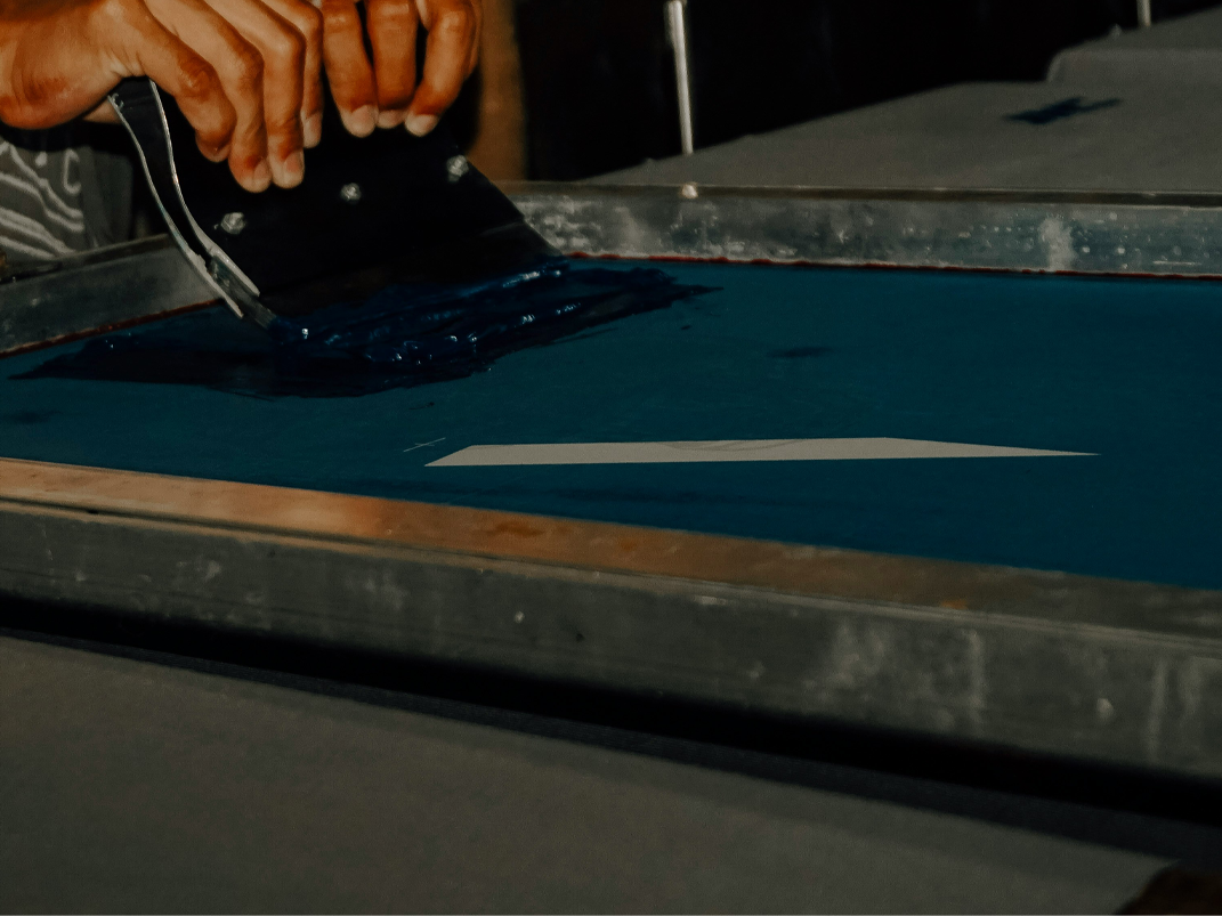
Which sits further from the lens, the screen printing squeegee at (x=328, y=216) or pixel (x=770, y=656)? the screen printing squeegee at (x=328, y=216)
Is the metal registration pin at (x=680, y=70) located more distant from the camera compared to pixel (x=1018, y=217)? yes
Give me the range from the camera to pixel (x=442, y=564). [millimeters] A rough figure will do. 616 millimeters
